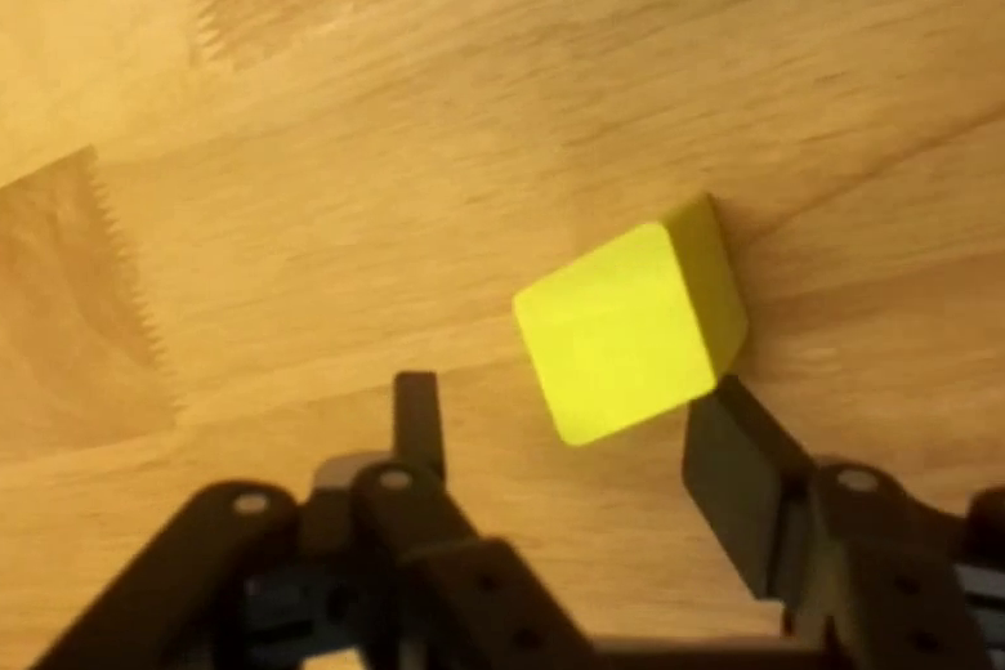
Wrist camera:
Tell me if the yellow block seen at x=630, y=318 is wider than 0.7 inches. yes
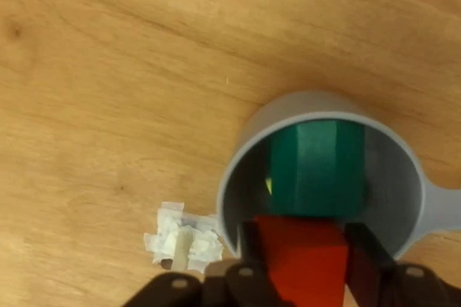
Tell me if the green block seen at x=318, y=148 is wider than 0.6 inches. yes
